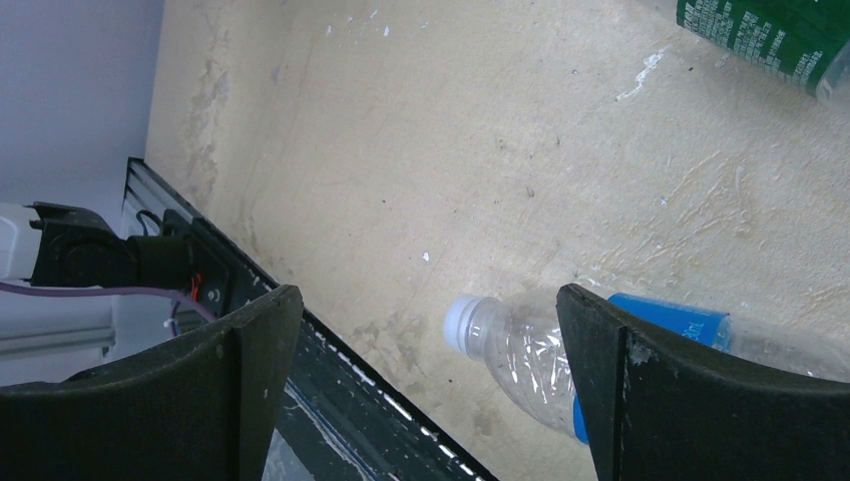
Splitting the image down the middle, would the left piece hold less or more of the blue label at x=695, y=323 than the right piece?
A. more B. less
-> B. less
If the robot collected items in top-down order as shown in the photo, which of the bottle at x=786, y=35 or the blue label at x=695, y=323 would be collected earlier?
A. the bottle B. the blue label
-> A. the bottle
